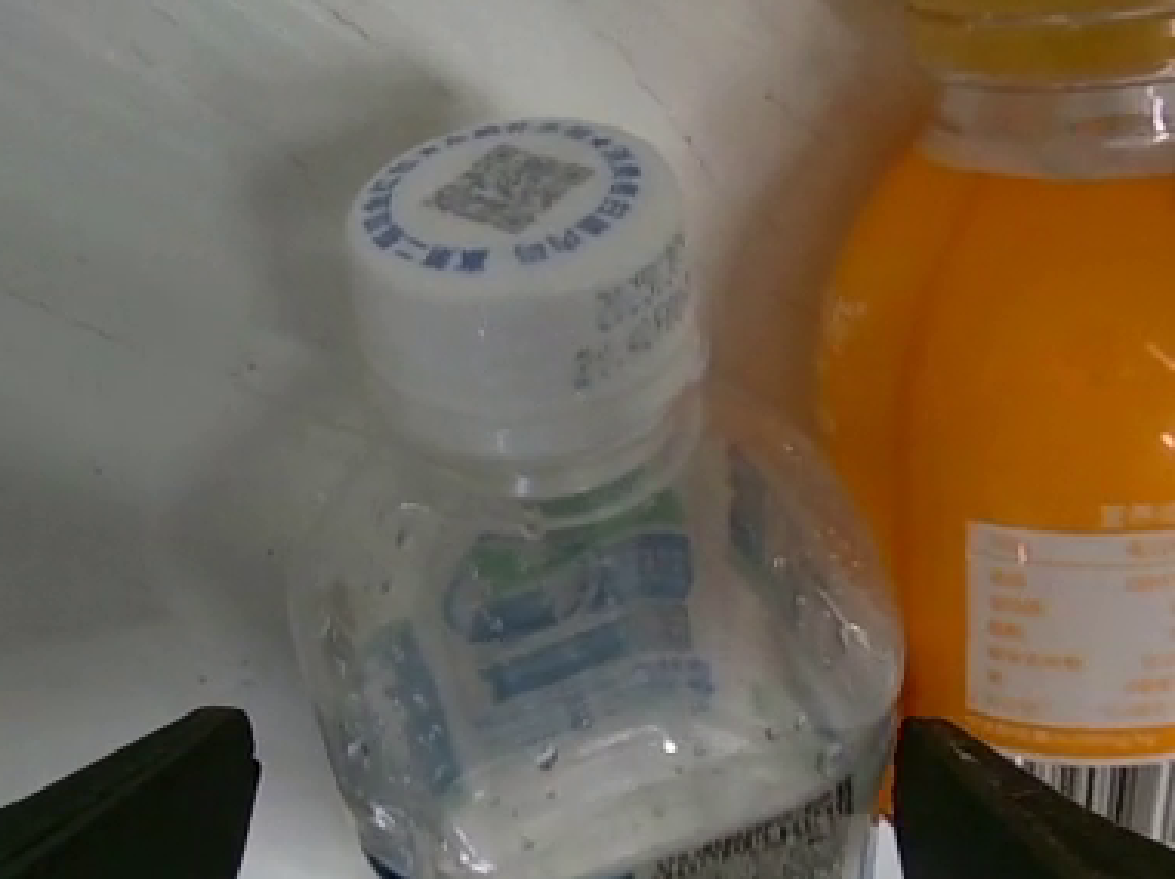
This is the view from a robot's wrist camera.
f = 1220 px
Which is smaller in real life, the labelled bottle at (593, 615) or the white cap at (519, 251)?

white cap

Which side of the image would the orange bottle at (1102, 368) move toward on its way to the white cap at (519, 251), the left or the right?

left

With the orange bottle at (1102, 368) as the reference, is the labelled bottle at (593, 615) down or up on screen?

down

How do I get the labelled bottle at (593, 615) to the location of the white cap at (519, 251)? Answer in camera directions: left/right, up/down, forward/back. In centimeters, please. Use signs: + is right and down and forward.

[-1, -3, -2]

